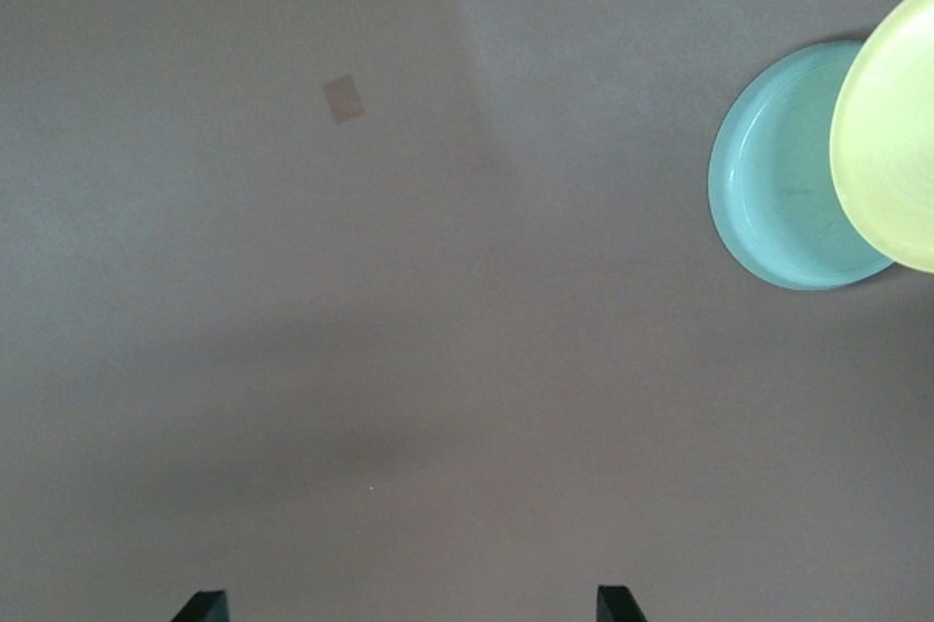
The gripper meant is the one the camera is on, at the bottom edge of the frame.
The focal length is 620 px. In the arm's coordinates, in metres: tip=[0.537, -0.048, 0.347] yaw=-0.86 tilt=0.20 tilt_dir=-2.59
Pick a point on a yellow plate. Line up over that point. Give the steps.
Yellow plate: pixel (896, 125)
Spot straight below the gripper: (454, 319)
Error right in the image ≈ 0.272 m
Error up in the image ≈ 0.134 m
Image right, in the arm's axes = (cos(yaw), sin(yaw)) = (cos(-0.86), sin(-0.86)) = (0.652, -0.758)
Image up, in the arm's axes = (-sin(yaw), cos(yaw)) = (0.758, 0.652)
Move = error right · image right + error up · image up = 0.272 · (0.652, -0.758) + 0.134 · (0.758, 0.652) = (0.279, -0.119) m
Target = tip + move = (0.537, -0.048) + (0.279, -0.119) = (0.816, -0.167) m
Distance to move = √(0.279² + (-0.119)²) = 0.303 m
Lined up to begin with (within 0.02 m)? 0.303 ≥ 0.02, so no
